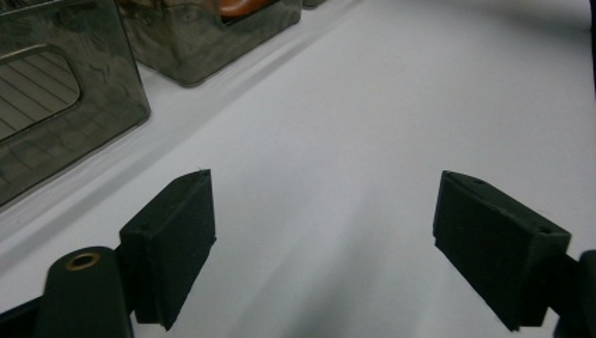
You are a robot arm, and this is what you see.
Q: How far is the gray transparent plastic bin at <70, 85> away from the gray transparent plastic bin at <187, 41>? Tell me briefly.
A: Approximately 3.3 inches.
